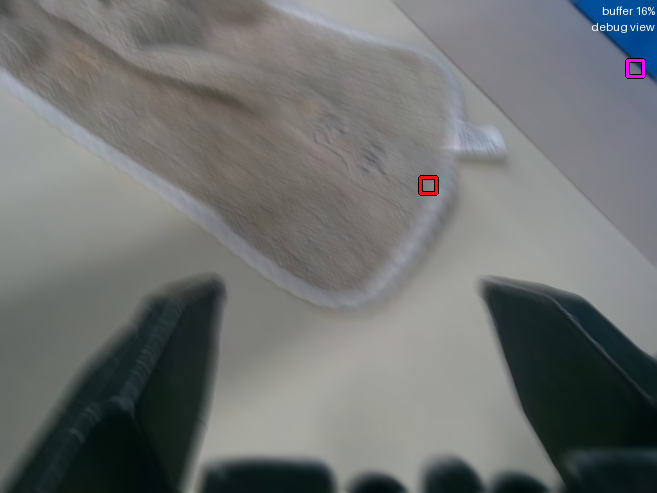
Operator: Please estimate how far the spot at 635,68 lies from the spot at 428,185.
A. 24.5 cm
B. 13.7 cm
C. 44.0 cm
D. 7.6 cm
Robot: A
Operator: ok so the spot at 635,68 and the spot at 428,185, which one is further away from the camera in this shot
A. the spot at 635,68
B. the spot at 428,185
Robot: A
